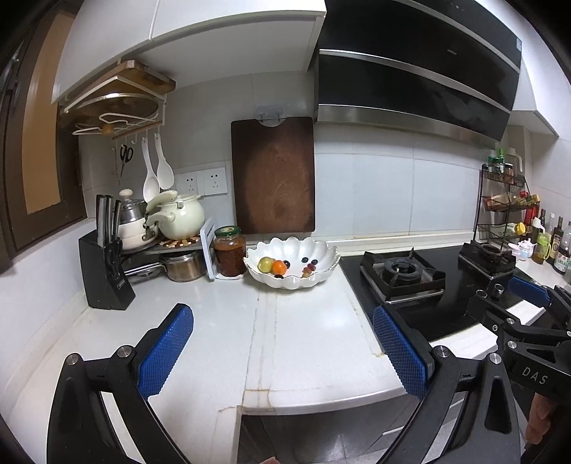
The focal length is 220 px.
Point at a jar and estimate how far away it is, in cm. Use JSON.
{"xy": [228, 242], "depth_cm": 64.4}
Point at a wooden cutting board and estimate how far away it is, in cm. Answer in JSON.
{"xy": [272, 160], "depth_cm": 67.7}
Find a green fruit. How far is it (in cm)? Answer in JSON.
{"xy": [264, 265], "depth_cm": 66.4}
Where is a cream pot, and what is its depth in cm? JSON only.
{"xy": [179, 220], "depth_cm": 60.5}
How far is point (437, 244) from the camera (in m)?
0.793
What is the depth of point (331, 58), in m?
0.424
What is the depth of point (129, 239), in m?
0.569
